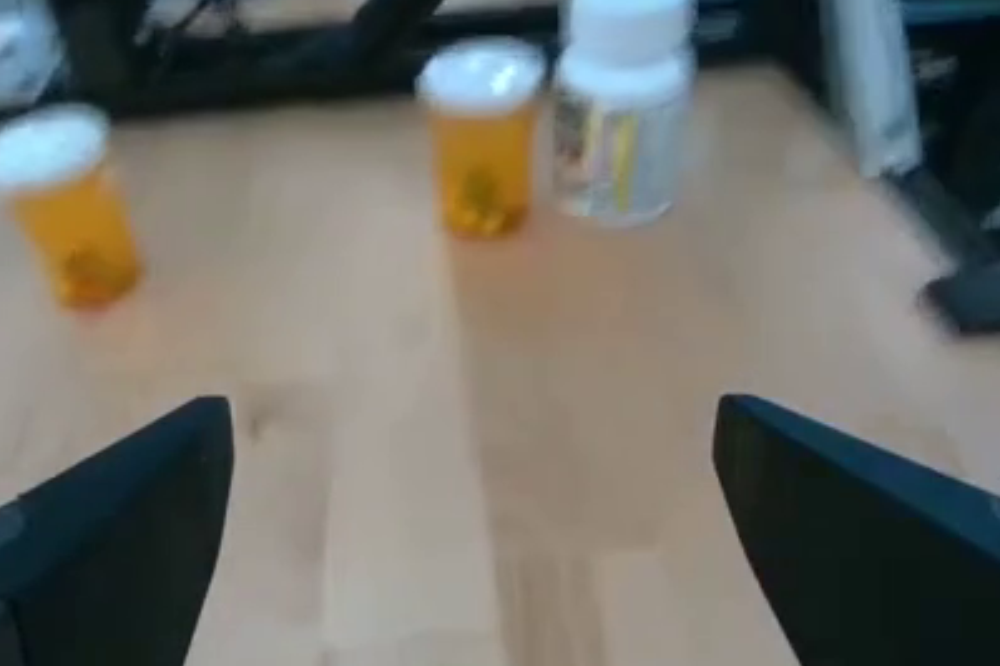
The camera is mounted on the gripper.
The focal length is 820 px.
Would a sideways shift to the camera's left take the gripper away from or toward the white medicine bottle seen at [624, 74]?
away from

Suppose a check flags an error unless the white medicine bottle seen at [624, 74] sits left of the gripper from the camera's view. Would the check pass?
no

